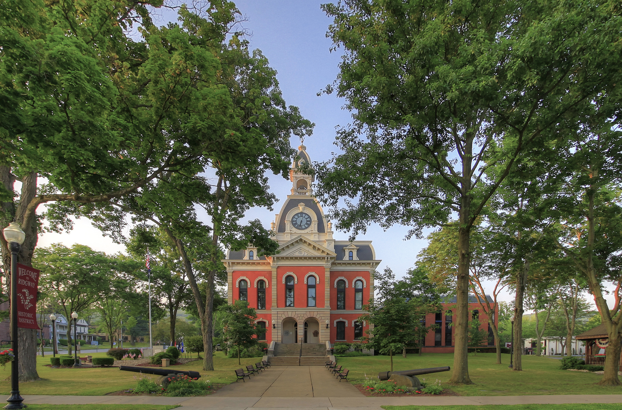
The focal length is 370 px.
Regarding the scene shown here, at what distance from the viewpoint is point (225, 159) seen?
1245cm

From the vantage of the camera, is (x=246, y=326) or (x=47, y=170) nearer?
(x=47, y=170)

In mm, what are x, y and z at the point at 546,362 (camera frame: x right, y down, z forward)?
(20613, 13865, 32625)

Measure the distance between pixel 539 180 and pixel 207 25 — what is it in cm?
1528

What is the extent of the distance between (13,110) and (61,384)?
12545mm

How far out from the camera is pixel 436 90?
41.0 ft

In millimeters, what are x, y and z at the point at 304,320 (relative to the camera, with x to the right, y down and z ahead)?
(-681, 11927, 38469)

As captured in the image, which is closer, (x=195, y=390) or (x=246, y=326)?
(x=195, y=390)

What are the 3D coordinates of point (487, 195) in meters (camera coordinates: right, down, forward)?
(6.97, -0.36, 14.67)

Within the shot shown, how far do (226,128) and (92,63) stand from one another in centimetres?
421

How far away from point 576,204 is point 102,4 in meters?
19.6

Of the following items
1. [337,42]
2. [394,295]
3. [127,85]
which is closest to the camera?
[127,85]

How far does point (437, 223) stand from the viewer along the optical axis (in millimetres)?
17016

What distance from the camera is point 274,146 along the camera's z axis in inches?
750

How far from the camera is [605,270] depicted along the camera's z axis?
754 inches

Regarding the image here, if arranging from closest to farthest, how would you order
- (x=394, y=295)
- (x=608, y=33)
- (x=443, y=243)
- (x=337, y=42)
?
1. (x=608, y=33)
2. (x=337, y=42)
3. (x=394, y=295)
4. (x=443, y=243)

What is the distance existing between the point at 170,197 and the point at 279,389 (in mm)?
8751

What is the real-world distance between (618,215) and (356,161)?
43.3 ft

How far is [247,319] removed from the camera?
28.1 metres

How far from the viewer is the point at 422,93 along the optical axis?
1346 cm

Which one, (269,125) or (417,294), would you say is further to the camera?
(417,294)

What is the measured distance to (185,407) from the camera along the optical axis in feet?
34.1

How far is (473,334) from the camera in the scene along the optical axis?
4431 centimetres
